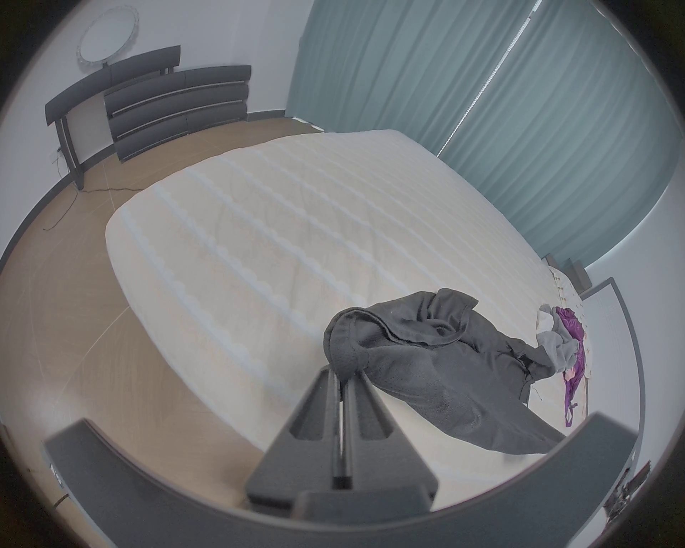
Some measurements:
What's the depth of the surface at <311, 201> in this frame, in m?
around 0.348 m
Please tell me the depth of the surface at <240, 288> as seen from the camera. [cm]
around 21.8 cm
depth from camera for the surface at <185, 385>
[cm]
around 14.8 cm
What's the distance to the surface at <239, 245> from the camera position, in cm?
around 24.6 cm
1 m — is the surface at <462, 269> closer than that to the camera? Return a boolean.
true
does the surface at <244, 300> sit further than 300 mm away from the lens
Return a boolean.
false
